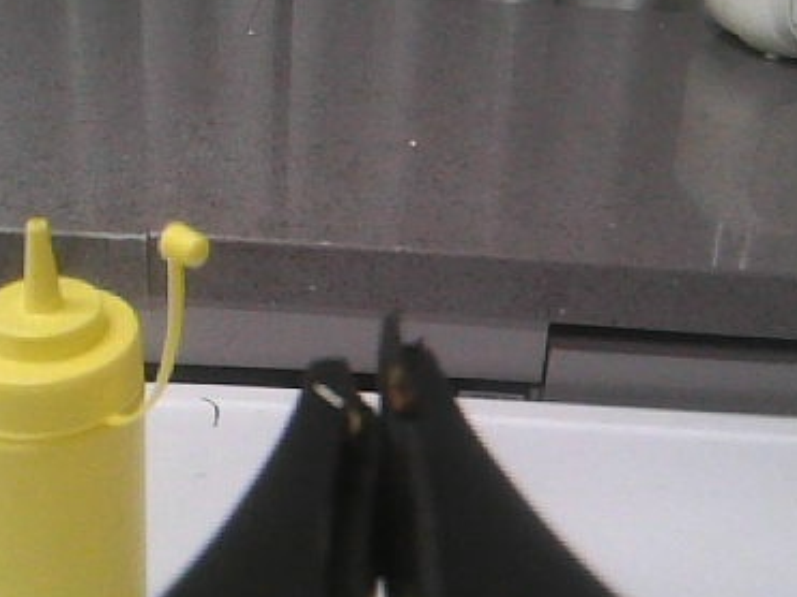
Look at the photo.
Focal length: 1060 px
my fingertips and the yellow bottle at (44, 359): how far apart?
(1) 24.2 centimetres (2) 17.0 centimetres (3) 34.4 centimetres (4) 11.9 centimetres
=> (1) 24.2 centimetres
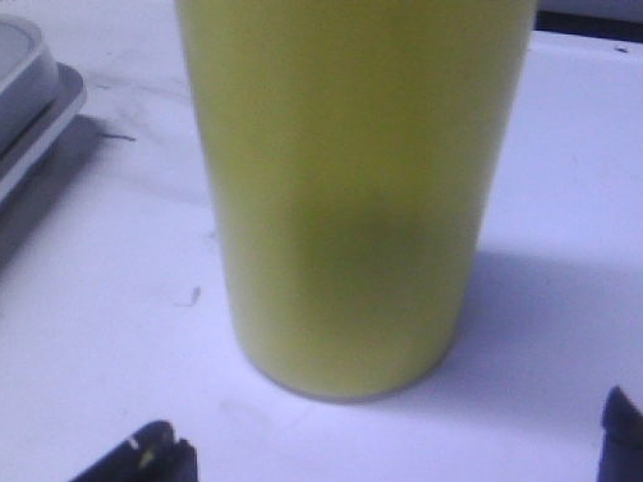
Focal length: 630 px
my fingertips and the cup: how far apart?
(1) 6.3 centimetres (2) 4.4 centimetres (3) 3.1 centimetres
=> (1) 6.3 centimetres
